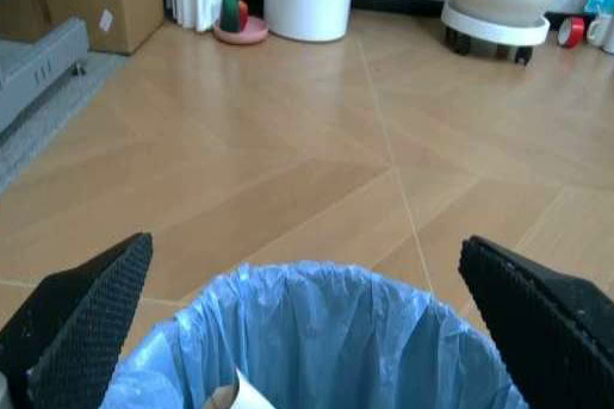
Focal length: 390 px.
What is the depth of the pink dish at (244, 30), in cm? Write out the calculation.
True span ≈ 20.6 cm
Edges: (214, 36), (266, 27)
Apparent span = √((266 - 214)² + (36 - 27)²) = 53 px
Distance = focal length · true span / apparent span = 390 · 20.6 / 53 = 151.6 cm
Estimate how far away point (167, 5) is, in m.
1.55
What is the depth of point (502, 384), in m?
0.22
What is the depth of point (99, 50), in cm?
127.6
